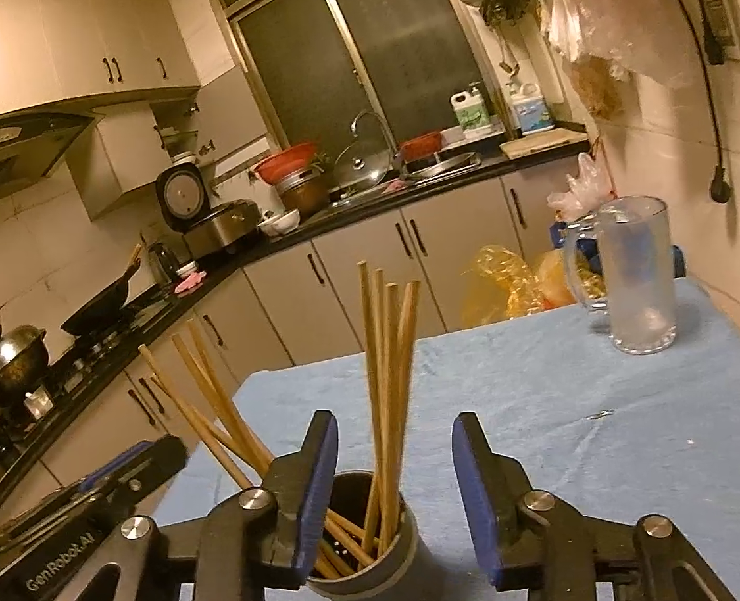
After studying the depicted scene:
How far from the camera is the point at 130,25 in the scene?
1.363m

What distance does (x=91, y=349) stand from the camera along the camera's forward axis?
3.473 feet

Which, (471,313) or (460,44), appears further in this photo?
(460,44)

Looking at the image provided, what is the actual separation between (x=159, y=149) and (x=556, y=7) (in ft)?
5.575

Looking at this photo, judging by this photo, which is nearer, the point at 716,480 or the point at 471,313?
the point at 716,480

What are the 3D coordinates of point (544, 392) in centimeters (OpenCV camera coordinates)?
(17.6, 9.2, 37.4)

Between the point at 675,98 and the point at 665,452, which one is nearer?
the point at 665,452

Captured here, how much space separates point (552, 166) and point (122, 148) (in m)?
1.694

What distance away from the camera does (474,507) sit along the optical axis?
0.084 m

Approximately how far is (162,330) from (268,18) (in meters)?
1.682

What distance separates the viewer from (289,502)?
78 millimetres

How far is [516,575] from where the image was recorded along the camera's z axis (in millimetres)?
60

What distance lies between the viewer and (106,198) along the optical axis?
142.5cm

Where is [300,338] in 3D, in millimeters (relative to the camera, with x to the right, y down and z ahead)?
(-307, 166, 1775)

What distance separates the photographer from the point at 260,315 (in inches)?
67.41

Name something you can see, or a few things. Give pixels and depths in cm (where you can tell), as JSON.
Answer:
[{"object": "cup", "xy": [394, 587], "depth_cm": 18.8}, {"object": "glass mug", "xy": [637, 278]}]

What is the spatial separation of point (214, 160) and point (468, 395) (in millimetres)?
2080

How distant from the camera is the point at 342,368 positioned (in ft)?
1.896
